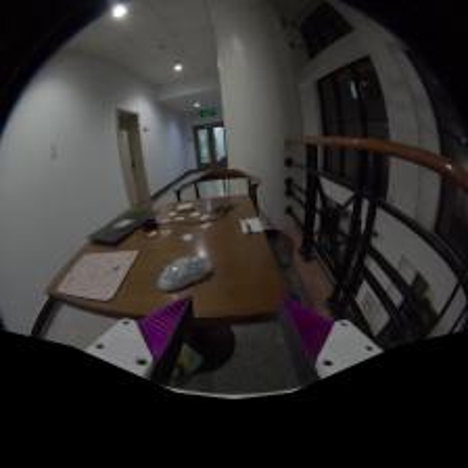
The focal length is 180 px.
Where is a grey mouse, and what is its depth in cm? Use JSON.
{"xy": [184, 270], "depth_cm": 37.3}
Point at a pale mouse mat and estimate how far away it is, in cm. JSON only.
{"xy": [97, 274], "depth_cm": 39.2}
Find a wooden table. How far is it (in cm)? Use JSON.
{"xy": [235, 276], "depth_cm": 38.0}
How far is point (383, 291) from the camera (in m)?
0.474
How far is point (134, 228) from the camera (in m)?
0.644
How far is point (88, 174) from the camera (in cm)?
175.0
